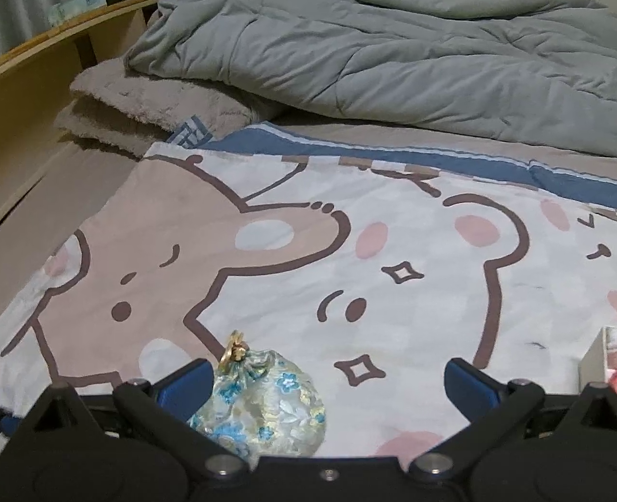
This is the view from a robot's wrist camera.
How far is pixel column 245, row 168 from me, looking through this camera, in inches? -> Approx. 18.2 inches
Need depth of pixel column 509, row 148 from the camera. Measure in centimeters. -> Approx. 46.8 centimeters
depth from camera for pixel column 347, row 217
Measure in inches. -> Approx. 14.6 inches
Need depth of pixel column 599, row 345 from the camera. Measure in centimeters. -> Approx. 18.1 centimeters
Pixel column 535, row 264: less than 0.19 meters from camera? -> No
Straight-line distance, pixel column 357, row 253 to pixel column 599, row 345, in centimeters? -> Approx. 22.8 centimeters
